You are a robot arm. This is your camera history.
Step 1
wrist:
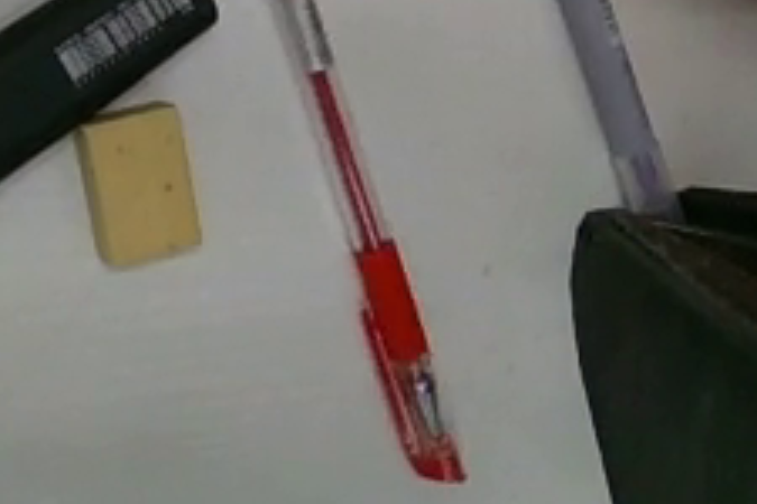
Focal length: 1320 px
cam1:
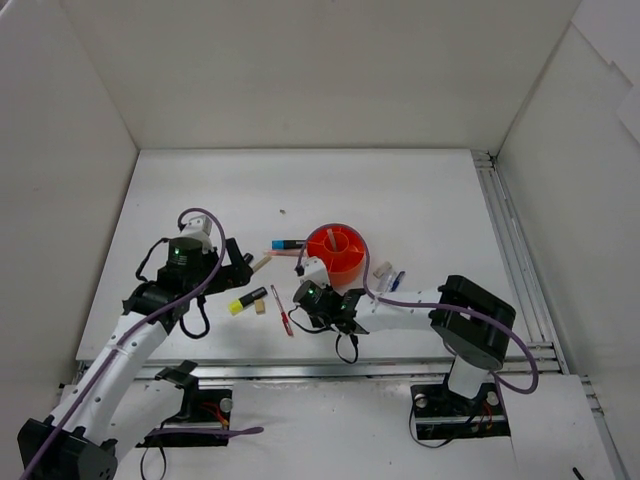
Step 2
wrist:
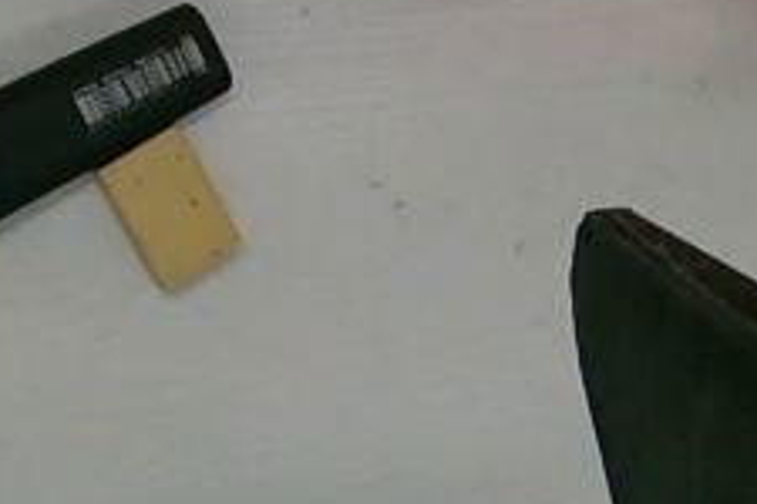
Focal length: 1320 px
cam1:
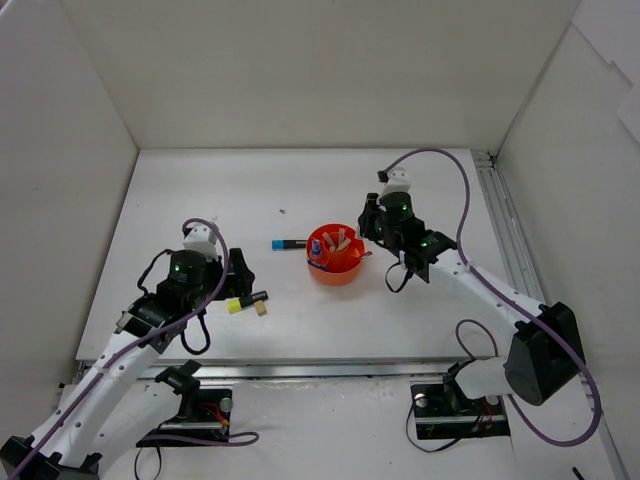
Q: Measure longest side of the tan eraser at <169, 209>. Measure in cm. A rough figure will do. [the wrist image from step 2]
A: 3
